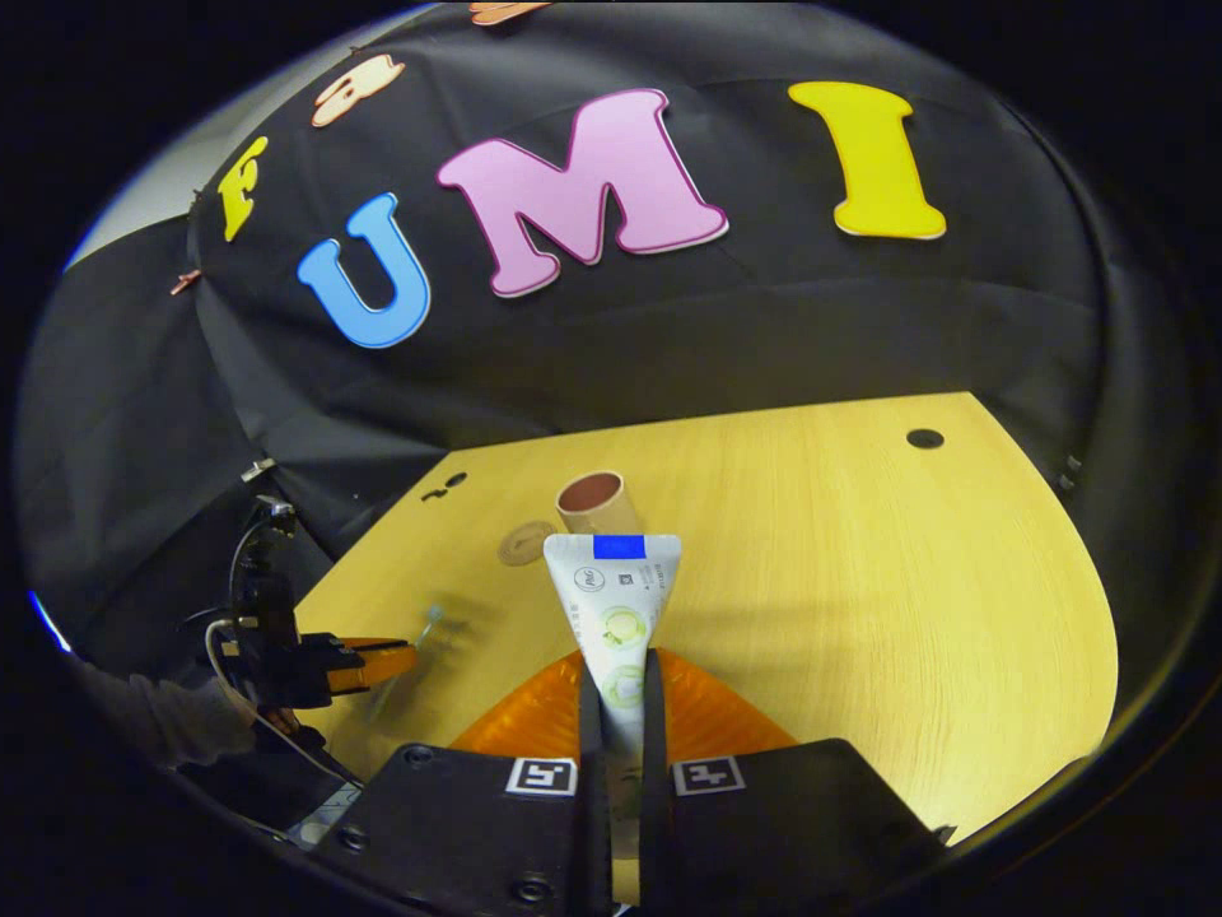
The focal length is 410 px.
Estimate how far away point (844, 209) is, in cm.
35.6
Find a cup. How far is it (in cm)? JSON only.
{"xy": [589, 520], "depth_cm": 39.7}
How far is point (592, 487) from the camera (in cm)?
46.0
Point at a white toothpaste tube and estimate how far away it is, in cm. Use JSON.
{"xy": [611, 571], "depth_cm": 13.6}
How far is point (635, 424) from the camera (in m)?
0.743
